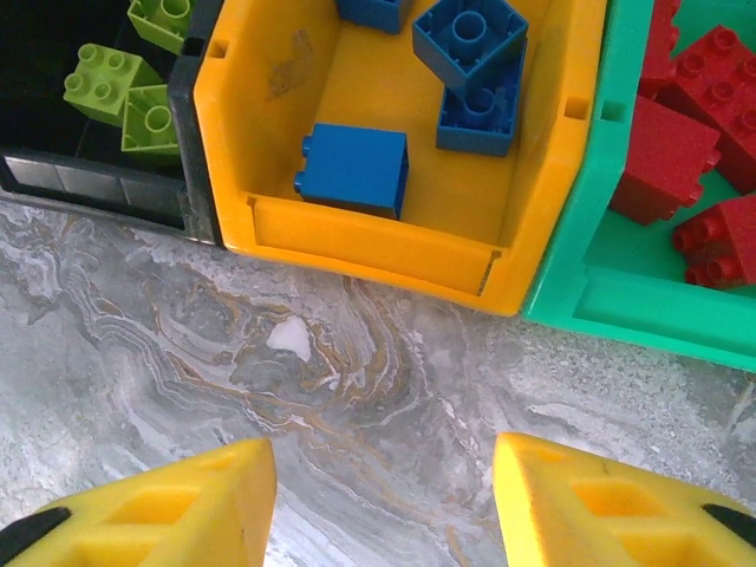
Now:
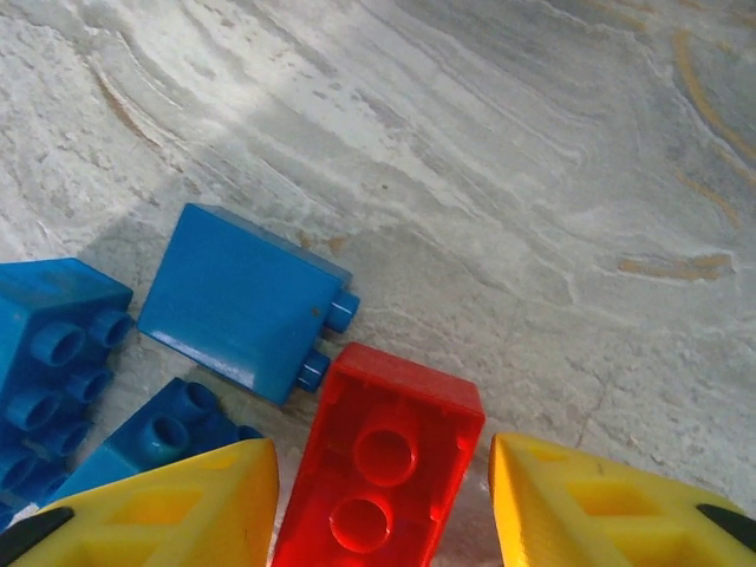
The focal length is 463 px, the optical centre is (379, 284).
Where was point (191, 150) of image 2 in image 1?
out of view
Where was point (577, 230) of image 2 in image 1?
out of view
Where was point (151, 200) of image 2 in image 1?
out of view
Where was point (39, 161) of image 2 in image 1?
out of view
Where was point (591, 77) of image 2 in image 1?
[407, 549]
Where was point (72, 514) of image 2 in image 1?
on the gripper
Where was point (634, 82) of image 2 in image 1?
[430, 552]
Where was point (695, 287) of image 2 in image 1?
out of view
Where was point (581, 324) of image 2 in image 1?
out of view
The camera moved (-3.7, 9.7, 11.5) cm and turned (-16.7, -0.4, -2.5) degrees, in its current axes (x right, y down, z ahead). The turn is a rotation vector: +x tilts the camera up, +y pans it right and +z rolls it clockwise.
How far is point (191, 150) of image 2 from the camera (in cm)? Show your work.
Match in image 1: out of view, so can't triangulate
Depth by eye: about 11.3 cm
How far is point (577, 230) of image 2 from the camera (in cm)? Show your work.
Match in image 1: out of view, so can't triangulate
Depth by eye: about 10.4 cm
